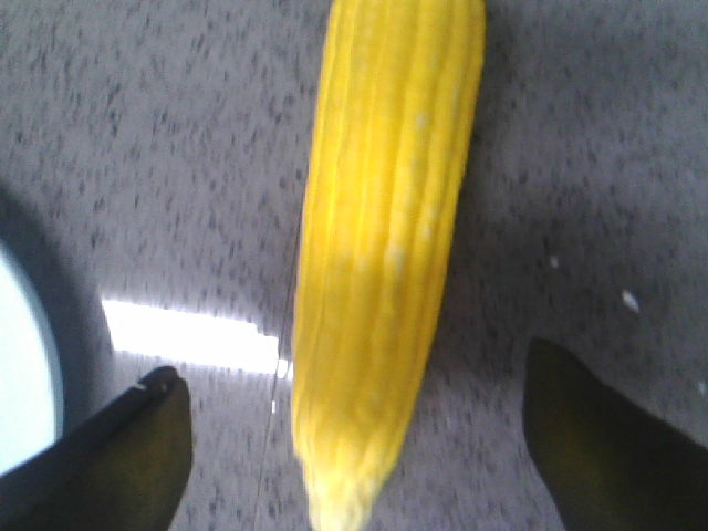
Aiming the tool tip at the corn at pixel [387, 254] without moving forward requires 0.7 centimetres to the right and 1.5 centimetres up.
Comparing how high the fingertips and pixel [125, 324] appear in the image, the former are lower.
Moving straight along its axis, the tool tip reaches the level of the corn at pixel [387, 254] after 5.0 centimetres.
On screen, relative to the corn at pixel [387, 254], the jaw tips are lower.
